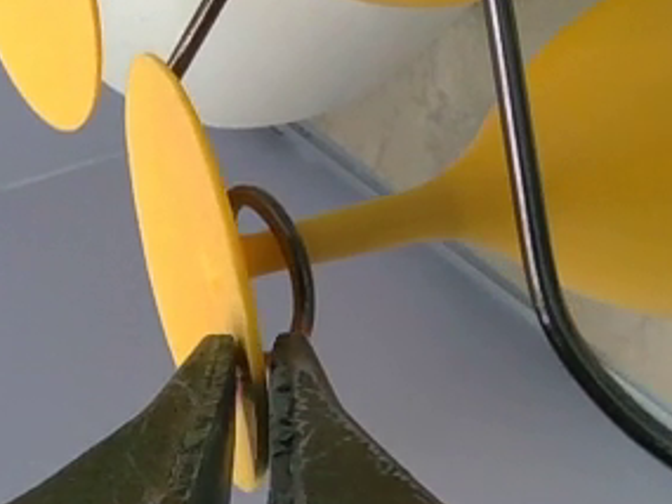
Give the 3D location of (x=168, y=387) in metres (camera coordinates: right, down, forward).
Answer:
(-0.022, 0.017, 0.118)

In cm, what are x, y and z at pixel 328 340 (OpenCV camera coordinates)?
(-0.5, 5.8, 61.3)

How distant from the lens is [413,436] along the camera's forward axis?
1.842ft

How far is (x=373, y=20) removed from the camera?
36.9 cm

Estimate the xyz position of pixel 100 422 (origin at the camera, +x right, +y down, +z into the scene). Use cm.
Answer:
(-13.9, 10.0, 54.2)

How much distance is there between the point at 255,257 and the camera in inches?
5.73

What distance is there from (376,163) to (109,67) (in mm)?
287

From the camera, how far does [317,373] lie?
125 mm

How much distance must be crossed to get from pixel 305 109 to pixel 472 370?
244mm

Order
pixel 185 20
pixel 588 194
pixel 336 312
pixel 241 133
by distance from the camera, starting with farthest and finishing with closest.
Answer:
pixel 241 133
pixel 336 312
pixel 185 20
pixel 588 194

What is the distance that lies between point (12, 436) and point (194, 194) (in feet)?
1.402

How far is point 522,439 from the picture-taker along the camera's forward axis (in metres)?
0.570

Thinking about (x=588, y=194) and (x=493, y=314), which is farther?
(x=493, y=314)

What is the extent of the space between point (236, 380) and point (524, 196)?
0.161ft

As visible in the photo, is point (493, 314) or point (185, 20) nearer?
point (185, 20)

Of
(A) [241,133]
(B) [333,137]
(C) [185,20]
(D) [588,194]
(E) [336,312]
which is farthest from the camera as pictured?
(A) [241,133]

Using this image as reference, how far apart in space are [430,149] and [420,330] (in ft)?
0.405

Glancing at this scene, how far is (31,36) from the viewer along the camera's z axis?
0.663 feet

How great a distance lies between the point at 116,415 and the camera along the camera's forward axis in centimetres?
54.8

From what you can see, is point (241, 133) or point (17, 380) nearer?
point (17, 380)

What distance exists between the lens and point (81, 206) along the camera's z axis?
0.696 meters

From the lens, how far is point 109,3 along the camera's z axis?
374 mm

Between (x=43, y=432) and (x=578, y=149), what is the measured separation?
447 mm
